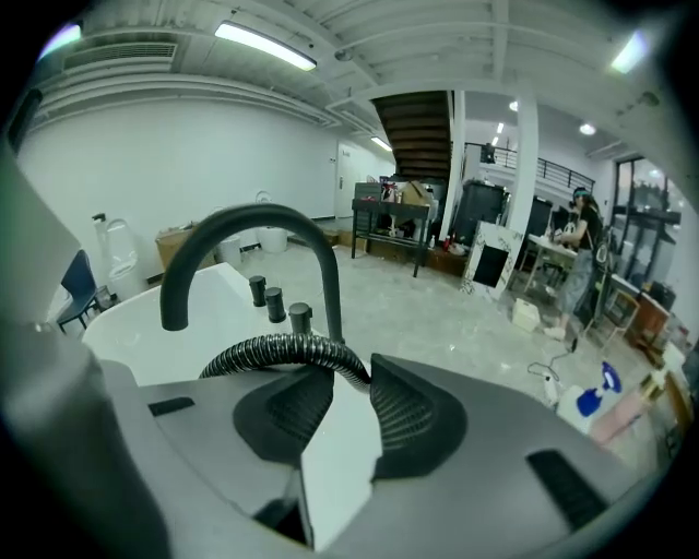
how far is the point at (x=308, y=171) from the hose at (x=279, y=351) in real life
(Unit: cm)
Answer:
Approx. 381 centimetres.
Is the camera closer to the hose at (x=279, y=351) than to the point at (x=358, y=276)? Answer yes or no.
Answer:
Yes.
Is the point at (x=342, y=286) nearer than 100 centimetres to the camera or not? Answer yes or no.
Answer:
No.
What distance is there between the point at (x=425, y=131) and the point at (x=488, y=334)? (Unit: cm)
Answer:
Approx. 340 centimetres.
